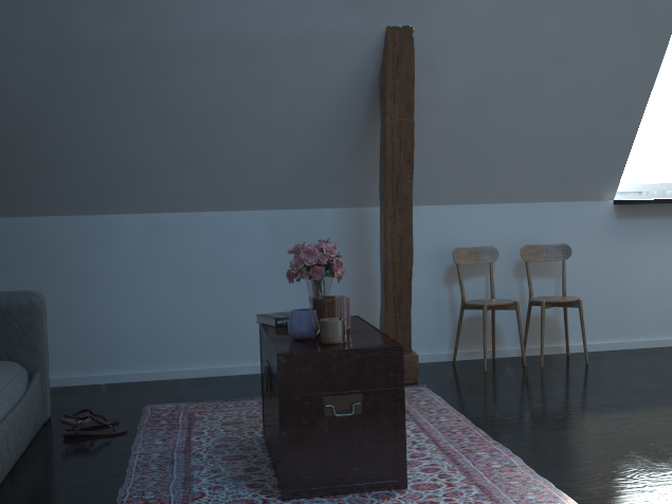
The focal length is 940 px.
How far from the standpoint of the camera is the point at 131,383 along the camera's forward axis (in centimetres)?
537

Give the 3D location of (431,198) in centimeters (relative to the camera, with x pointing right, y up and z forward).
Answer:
(57, 32, 560)

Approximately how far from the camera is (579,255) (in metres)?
5.79

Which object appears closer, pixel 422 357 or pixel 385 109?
pixel 385 109

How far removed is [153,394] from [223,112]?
1.53m

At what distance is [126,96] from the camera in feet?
16.0

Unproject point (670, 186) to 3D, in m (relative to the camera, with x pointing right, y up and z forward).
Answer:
(2.21, 0.43, 6.06)

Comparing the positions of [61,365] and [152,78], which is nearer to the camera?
[152,78]

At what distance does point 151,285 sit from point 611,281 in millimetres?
2810

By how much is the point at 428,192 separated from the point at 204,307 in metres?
1.47

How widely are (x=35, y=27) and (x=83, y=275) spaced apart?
4.76ft

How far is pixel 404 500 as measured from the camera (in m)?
3.05

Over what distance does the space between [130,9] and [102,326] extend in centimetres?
182

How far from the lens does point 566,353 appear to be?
5694mm

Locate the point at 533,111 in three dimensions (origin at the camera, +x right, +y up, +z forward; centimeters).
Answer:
(112, 80, 525)

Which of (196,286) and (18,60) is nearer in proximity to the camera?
(18,60)

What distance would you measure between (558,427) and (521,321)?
187cm

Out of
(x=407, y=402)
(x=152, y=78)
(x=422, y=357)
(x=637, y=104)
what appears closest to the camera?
(x=407, y=402)

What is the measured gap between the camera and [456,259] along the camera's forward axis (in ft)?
18.1

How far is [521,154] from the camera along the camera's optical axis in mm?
5453

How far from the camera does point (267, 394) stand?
3672 mm

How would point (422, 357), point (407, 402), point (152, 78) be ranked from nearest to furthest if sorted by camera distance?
point (407, 402) < point (152, 78) < point (422, 357)

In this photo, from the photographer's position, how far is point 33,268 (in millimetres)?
5336
